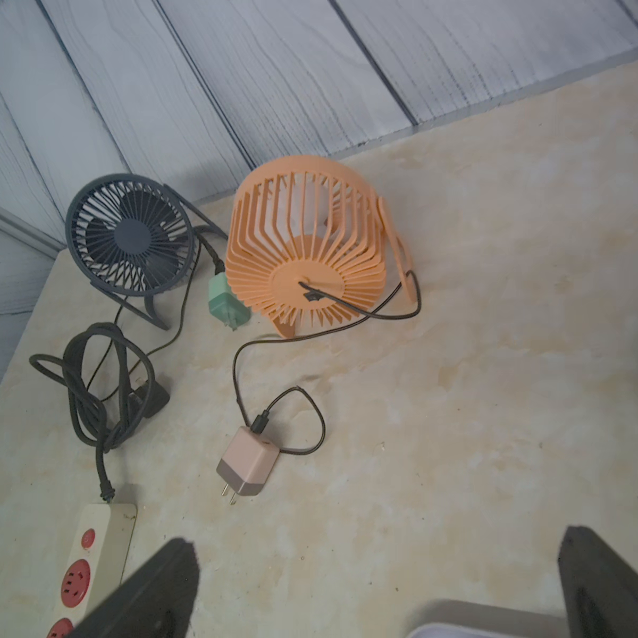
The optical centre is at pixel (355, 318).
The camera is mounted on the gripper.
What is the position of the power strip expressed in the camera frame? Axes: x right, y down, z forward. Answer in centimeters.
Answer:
-24.6, 19.5, 33.8
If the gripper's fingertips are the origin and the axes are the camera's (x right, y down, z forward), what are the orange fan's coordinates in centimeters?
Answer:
-3.5, -12.2, 15.3
